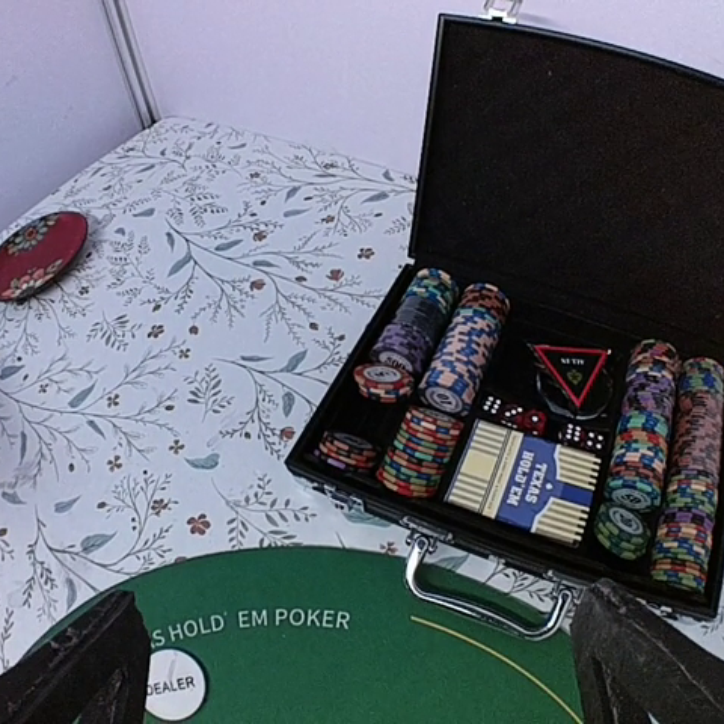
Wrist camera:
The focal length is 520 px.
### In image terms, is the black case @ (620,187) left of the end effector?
no

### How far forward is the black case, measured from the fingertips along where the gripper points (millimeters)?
283

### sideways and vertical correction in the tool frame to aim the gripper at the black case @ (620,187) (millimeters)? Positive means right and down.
(193, -61)

